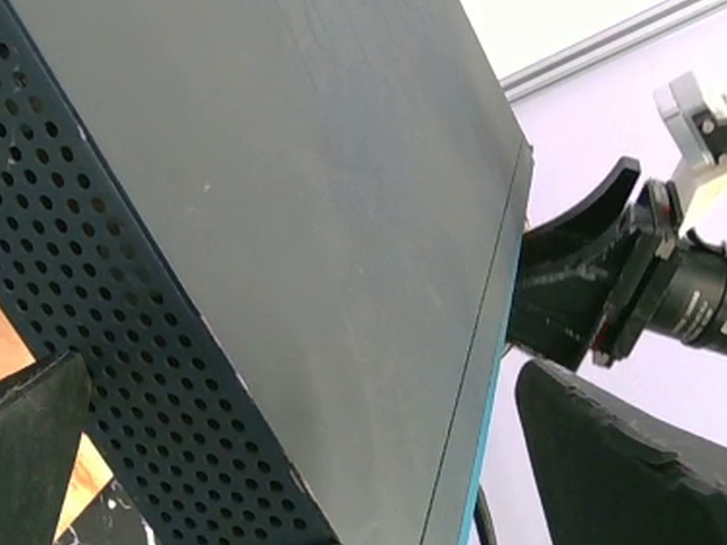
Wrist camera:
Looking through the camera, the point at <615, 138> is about 98.6 centimetres away.
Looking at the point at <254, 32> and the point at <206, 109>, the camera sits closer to the point at <206, 109>.
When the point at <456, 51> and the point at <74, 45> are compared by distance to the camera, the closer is the point at <74, 45>.
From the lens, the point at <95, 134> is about 13.0 centimetres away.
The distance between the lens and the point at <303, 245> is 18.4 centimetres.
